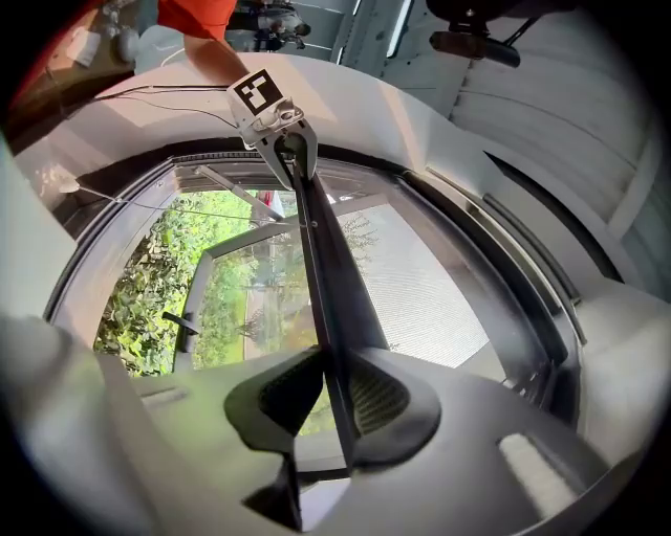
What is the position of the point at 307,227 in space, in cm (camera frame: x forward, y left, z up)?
(16.3, 2.9, 4.5)

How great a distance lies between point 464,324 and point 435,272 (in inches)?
5.63

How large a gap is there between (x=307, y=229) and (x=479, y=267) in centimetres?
37.2

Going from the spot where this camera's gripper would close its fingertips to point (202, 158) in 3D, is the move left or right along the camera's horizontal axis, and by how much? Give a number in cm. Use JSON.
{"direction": "left", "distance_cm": 34.7}

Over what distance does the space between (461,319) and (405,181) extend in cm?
46.9

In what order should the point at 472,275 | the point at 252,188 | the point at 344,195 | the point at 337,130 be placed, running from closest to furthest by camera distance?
1. the point at 472,275
2. the point at 337,130
3. the point at 252,188
4. the point at 344,195

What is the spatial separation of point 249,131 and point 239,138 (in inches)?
9.11

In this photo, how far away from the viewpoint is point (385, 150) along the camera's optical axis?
0.44m

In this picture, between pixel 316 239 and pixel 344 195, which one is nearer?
pixel 316 239

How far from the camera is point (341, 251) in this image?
141 mm

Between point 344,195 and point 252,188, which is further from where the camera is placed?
point 344,195

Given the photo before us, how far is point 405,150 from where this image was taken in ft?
1.48

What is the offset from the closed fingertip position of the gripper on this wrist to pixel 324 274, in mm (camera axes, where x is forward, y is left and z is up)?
(27, 2, 49)

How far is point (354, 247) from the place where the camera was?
448mm

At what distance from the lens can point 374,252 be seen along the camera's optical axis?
430 mm

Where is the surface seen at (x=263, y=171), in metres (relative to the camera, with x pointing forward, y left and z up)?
(0.399, 0.210, 0.290)

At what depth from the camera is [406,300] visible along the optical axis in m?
0.34

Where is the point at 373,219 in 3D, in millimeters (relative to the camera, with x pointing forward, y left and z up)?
(510, -129, 170)

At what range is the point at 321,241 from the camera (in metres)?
0.15

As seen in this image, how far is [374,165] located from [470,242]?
371 millimetres

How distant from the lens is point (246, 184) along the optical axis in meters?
0.43

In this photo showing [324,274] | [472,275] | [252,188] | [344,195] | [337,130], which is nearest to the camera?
[324,274]

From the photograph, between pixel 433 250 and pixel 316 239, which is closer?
pixel 316 239

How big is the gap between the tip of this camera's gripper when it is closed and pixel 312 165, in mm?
274

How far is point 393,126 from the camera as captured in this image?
0.38 meters

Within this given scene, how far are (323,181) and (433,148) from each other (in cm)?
44.0
